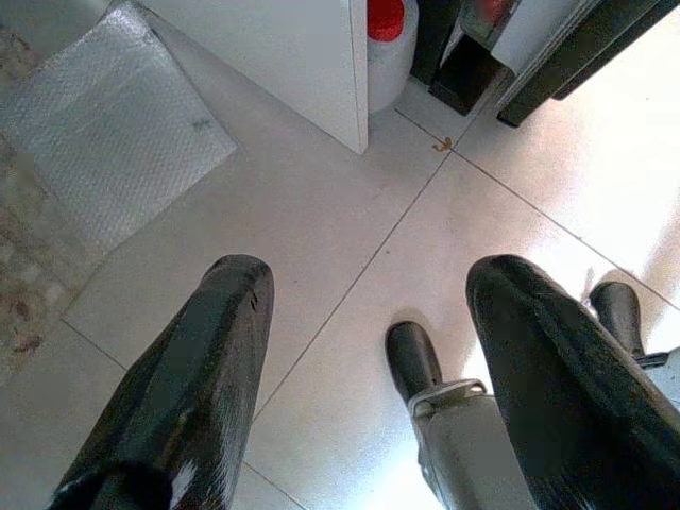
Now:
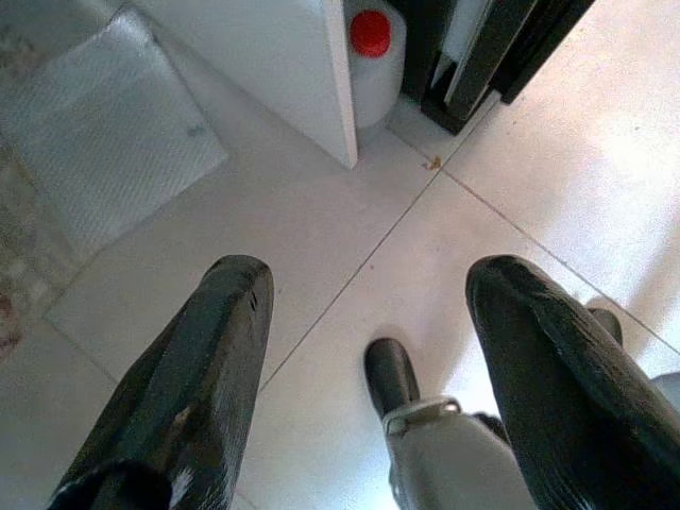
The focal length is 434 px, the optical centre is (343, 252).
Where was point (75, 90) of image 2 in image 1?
[76, 88]
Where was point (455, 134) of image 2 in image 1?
[464, 114]
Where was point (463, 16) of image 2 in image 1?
out of view
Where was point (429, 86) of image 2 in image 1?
[438, 67]
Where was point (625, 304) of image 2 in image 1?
[641, 276]
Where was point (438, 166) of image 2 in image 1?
[449, 147]
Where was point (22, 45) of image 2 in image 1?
[17, 43]
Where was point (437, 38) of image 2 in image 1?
[448, 19]
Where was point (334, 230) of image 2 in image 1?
[347, 217]
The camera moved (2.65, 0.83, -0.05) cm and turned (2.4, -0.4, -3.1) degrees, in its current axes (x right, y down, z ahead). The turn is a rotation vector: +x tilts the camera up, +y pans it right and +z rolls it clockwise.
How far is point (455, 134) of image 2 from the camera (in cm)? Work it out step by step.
Match in image 1: (464, 114)
Lens distortion: small
Corrected for the turn = (464, 114) rotated by (-2.4, 0.4, 3.1) degrees = (473, 140)
Disparity in x = 473 − 455 = 18 px
Pixels from centre = 473 − 343 = 130 px
Depth = (focal length × move right − pixels from centre × move ahead) ÷ disparity = (434 × 2.65 − 130 × (-0.05)) ÷ 18 = (1150.1 − (-6.5)) ÷ 18 = 1156.6 ÷ 18 = 64.3 cm
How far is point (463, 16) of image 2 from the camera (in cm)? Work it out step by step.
Match in image 1: out of view, so can't triangulate
Depth ≈ 44.1 cm
